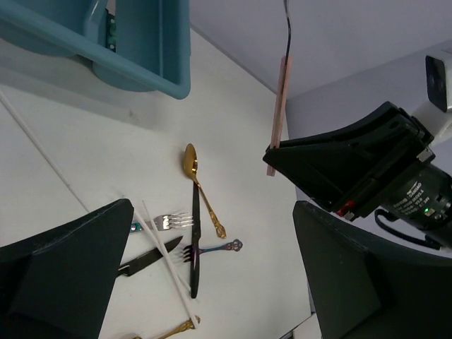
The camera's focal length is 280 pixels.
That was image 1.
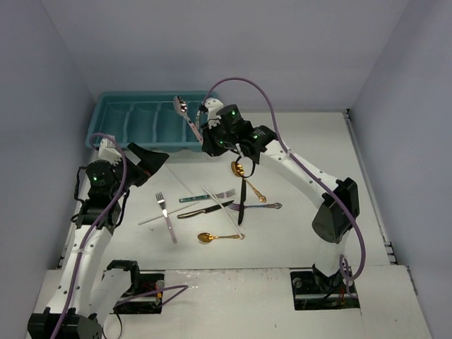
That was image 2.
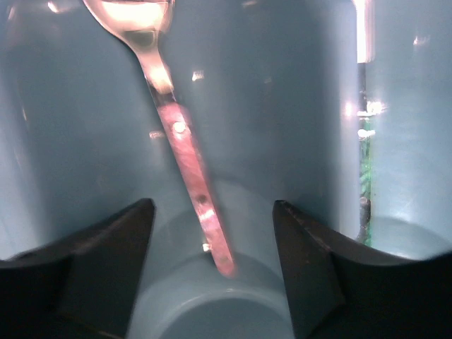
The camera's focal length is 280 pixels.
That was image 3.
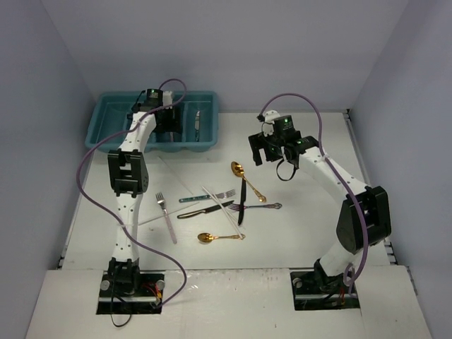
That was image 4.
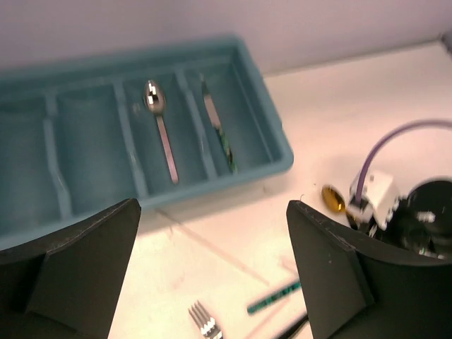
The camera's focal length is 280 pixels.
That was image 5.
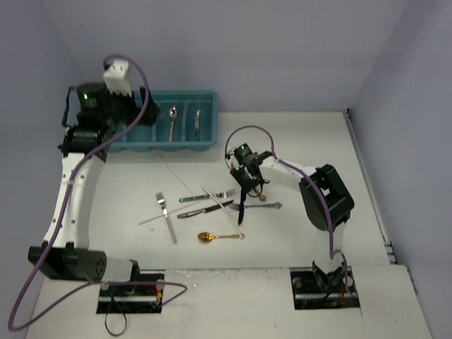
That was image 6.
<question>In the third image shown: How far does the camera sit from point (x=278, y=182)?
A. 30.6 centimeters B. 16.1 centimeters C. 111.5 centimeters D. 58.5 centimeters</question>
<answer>B</answer>
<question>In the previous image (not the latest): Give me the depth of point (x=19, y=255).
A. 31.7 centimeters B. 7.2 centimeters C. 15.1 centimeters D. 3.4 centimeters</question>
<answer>B</answer>
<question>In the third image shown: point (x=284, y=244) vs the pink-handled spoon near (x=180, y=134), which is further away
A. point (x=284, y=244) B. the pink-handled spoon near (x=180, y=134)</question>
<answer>B</answer>
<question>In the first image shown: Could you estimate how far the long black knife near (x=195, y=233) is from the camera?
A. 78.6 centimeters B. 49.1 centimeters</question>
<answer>B</answer>
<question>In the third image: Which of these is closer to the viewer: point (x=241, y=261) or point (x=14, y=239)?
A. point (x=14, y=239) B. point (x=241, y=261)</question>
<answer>A</answer>
